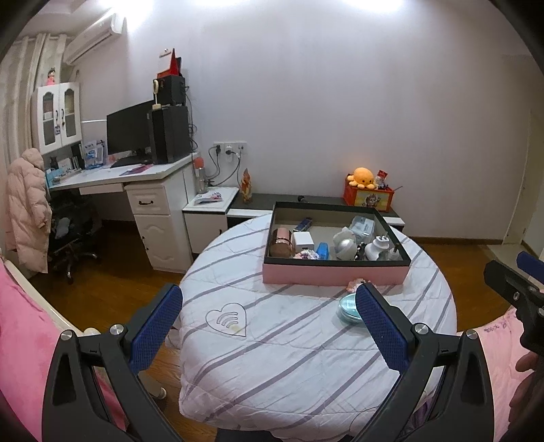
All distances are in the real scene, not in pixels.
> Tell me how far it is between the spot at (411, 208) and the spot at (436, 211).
327mm
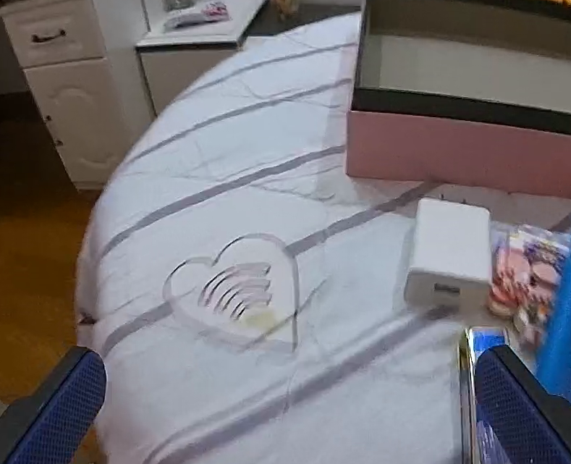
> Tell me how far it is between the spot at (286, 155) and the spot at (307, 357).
137mm
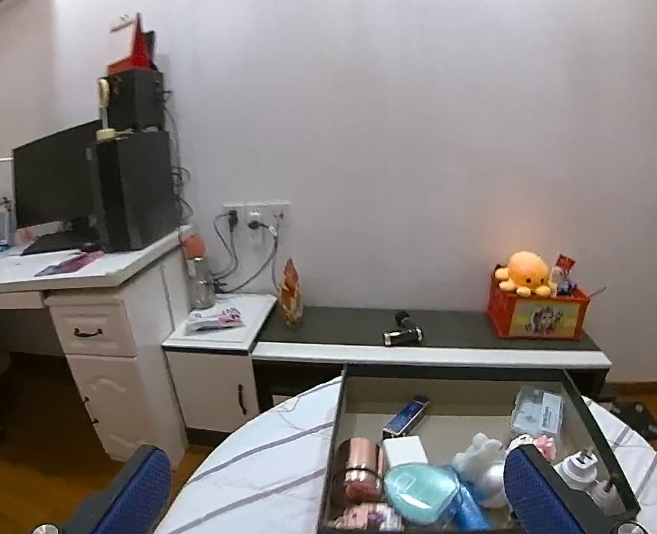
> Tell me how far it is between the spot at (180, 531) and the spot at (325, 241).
1209mm
